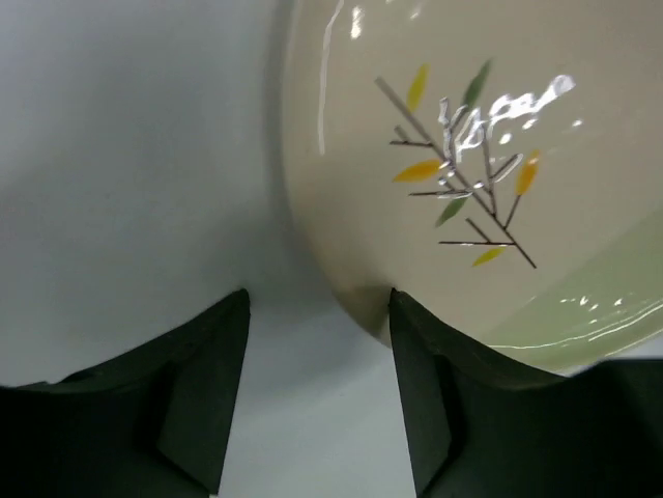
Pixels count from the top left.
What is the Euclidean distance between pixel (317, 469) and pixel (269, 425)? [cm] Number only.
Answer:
4.6
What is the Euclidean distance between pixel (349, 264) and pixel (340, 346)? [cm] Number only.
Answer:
4.4
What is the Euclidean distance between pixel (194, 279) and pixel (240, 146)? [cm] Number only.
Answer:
5.1
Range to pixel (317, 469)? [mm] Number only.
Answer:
212
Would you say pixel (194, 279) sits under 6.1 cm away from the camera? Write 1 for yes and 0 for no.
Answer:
0
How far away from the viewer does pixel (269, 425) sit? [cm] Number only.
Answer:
18.8
